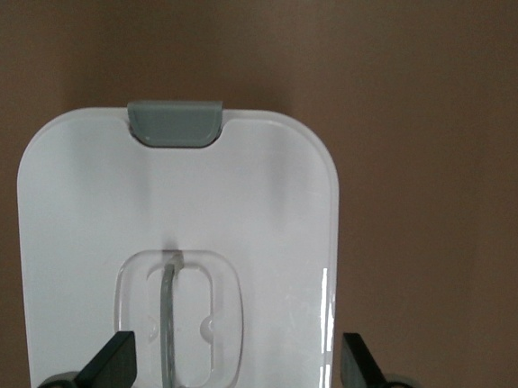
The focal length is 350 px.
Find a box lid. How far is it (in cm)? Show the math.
Pixel: (267, 226)
Endpoints: (22, 270), (336, 270)
Apparent span = 336 - 22 = 314 px
True span ≈ 23.7 cm
Distance from the camera = focal length * true span / apparent span = 350 * 23.7 / 314 = 26.4 cm
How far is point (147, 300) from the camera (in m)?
0.266
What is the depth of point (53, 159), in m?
0.244
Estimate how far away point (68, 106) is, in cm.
38.6
